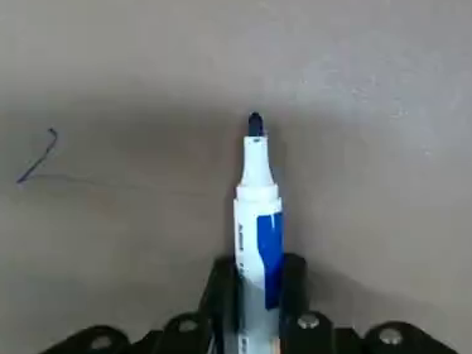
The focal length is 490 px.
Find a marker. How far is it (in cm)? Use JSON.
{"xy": [256, 207], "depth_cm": 14.2}
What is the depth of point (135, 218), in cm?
15.5
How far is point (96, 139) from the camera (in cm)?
15.5
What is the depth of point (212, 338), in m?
0.111
